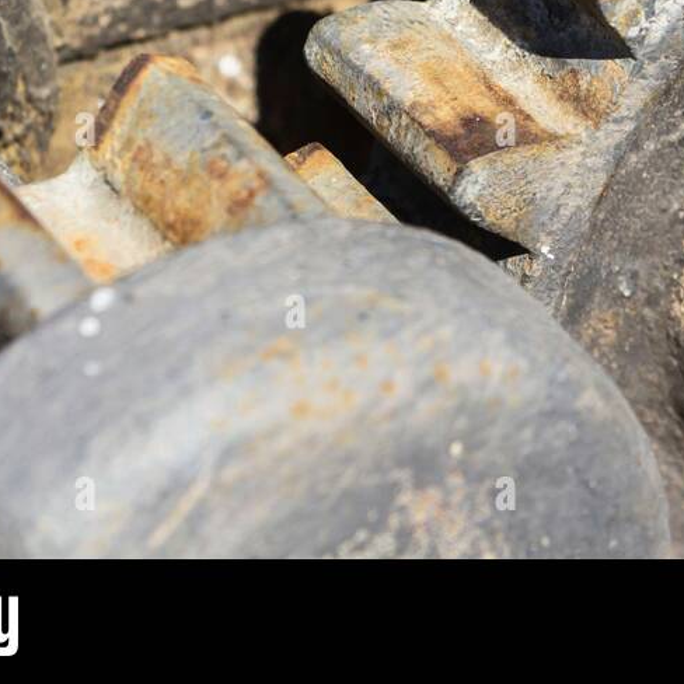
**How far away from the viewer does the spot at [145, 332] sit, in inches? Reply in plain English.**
Around 19.3 inches.

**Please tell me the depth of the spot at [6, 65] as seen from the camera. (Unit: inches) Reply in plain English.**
24.3 inches from the camera.

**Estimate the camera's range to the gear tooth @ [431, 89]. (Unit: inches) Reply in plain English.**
It's about 22.6 inches away.

